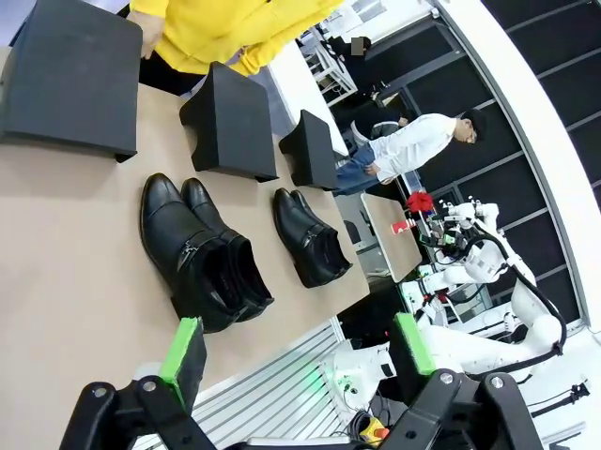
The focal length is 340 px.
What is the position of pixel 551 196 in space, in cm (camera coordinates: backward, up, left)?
(-337.6, 41.8, -310.6)

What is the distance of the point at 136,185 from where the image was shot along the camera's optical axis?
52.0 cm

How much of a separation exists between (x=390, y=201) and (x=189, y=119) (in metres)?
2.25

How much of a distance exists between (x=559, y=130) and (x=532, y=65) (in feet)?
3.02

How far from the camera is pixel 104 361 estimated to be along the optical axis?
36.0 centimetres

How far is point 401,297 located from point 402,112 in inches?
134.39

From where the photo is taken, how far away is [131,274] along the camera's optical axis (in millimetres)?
452

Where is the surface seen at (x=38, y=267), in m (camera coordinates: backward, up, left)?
(-0.330, -0.046, 0.321)

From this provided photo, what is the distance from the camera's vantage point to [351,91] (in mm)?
4119

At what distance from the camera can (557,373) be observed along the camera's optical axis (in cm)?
271.4

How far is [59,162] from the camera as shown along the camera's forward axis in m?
0.40

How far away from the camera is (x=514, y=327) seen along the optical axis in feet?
8.32

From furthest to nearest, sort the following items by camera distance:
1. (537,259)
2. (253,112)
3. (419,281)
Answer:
(537,259) > (419,281) > (253,112)

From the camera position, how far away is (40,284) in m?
0.33

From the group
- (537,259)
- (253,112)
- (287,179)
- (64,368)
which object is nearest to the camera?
(64,368)

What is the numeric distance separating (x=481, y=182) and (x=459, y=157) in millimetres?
440

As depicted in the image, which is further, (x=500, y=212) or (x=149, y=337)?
(x=500, y=212)

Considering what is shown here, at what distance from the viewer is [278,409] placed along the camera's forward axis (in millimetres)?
774

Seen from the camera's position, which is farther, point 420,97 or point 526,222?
point 420,97

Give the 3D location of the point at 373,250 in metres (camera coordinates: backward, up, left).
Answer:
(-2.189, -0.134, -0.482)

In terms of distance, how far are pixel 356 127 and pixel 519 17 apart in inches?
117.11

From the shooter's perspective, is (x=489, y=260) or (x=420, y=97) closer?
(x=489, y=260)

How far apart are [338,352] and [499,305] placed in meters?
3.53
